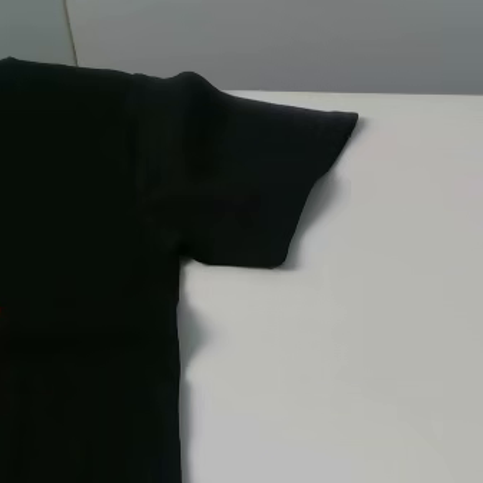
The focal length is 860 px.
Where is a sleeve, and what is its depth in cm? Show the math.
Pixel: (228, 165)
Opposite edges: (136, 152), (307, 195)
Apparent span = √((307 - 136)² + (195 - 152)²) = 176 px
Actual span ≈ 12.9 cm
Distance from the camera = focal length · actual span / apparent span = 860 · 12.9 / 176 = 63.0 cm
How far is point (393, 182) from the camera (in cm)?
58.8
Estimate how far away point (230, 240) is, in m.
0.550
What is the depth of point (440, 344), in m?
0.491
